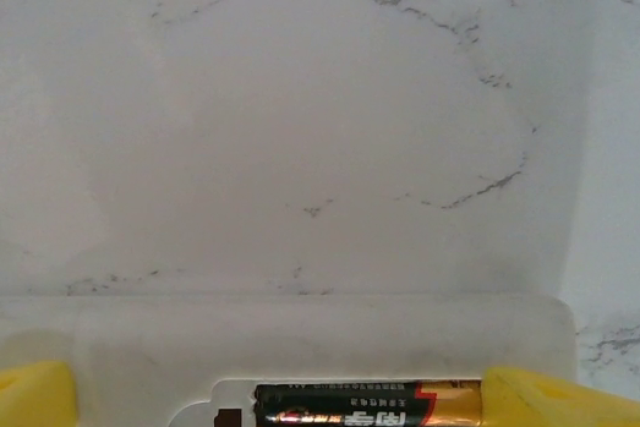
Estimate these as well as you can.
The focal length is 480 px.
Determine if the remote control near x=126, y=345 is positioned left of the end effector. Yep.
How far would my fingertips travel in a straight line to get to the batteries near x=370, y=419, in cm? 1.9 centimeters.
